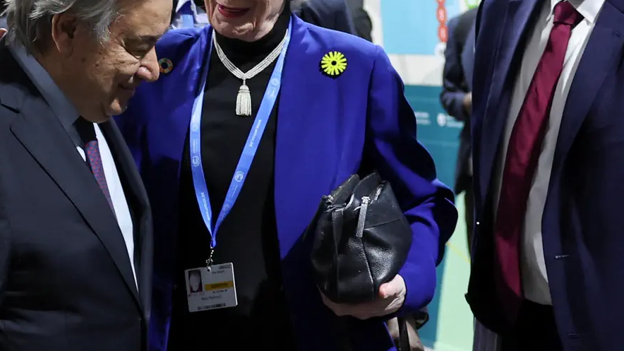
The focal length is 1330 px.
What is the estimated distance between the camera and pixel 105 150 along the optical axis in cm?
226

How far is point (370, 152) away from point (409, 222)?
0.16 metres

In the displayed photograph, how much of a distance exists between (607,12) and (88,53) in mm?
950

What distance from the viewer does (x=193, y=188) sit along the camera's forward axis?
8.31ft

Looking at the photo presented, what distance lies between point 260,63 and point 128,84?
1.67 ft

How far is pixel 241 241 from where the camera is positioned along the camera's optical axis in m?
2.53

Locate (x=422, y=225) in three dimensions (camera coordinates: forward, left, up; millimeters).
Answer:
(2664, -217, -99)

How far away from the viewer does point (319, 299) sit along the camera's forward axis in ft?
8.27

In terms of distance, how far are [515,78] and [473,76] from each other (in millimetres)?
157

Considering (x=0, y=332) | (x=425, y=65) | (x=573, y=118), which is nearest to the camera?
(x=0, y=332)

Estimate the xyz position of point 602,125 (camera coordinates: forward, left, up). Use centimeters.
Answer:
(241, -51, 9)

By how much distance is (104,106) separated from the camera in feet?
7.01

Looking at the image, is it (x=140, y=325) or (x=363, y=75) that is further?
(x=363, y=75)

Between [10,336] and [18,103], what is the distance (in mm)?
361

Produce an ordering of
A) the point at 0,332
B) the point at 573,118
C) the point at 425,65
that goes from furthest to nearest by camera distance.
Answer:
the point at 425,65
the point at 573,118
the point at 0,332

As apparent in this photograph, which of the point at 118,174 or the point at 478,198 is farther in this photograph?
the point at 478,198

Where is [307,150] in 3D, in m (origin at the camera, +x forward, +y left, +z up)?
(2.54, 0.01, 0.05)

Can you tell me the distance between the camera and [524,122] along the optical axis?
2542 mm

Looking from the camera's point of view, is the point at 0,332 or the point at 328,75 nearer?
the point at 0,332

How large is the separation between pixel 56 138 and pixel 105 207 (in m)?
0.13

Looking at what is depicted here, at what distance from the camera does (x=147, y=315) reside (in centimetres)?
216

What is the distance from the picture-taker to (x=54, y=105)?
82.0 inches

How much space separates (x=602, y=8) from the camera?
2.46 metres
